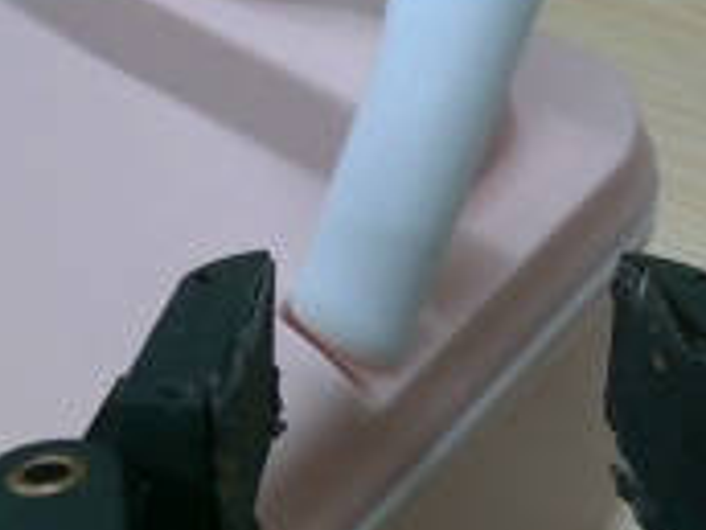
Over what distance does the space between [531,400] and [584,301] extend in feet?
0.07

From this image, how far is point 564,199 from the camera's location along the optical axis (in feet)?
0.57

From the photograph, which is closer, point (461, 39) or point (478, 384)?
point (461, 39)

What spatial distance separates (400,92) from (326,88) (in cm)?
7.6

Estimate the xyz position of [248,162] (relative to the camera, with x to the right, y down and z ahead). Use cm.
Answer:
(-2.2, -2.1, 18.6)

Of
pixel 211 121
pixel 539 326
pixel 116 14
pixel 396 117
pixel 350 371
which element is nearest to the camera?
pixel 396 117

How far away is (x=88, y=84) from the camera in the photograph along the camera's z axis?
0.687 ft

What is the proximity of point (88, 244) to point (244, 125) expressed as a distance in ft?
0.14

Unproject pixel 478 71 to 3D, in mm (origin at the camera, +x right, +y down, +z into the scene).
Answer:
(18, -28, 130)

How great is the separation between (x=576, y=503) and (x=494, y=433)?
70 mm

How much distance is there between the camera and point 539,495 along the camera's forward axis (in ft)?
0.69

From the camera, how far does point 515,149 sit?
0.18 meters

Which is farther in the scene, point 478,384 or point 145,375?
point 478,384

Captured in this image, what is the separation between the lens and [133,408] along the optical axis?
0.07 metres

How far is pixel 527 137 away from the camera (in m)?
0.18

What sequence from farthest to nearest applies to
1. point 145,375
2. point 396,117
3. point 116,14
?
point 116,14 > point 396,117 > point 145,375

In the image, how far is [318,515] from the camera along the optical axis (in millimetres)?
140

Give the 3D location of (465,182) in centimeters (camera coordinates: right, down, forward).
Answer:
(1.7, -1.2, 13.1)

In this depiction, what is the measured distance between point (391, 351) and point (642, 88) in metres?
0.27

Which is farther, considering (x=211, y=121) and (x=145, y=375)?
(x=211, y=121)

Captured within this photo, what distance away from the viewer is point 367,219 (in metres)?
0.13

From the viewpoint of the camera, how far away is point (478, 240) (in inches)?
6.66
